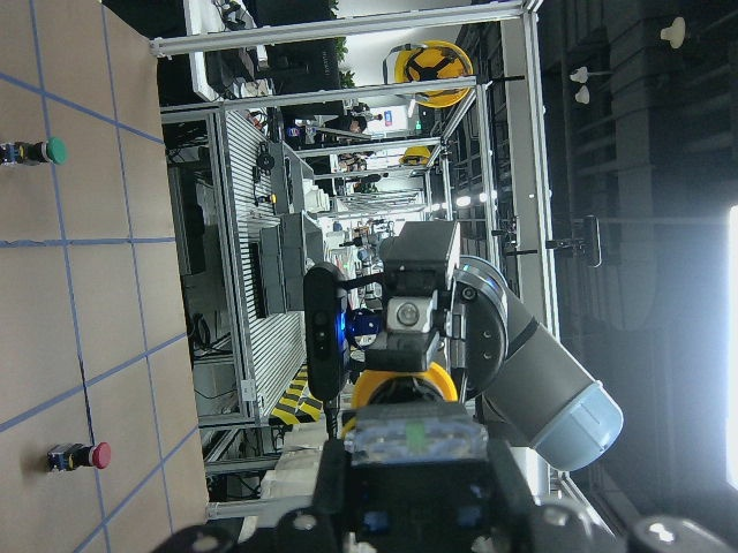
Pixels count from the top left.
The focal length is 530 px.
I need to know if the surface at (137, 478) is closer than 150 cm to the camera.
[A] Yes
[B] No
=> A
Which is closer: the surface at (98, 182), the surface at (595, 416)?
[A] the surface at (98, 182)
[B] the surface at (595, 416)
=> B
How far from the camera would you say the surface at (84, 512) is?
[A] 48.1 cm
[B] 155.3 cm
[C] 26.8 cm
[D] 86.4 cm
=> D
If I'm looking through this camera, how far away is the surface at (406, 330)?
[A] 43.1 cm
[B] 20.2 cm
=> B
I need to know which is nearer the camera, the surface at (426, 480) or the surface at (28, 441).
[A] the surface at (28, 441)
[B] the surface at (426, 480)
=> B
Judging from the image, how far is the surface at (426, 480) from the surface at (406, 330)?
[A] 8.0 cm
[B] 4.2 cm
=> A
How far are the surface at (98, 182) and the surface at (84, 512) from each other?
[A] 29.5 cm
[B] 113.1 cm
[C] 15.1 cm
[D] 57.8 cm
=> D
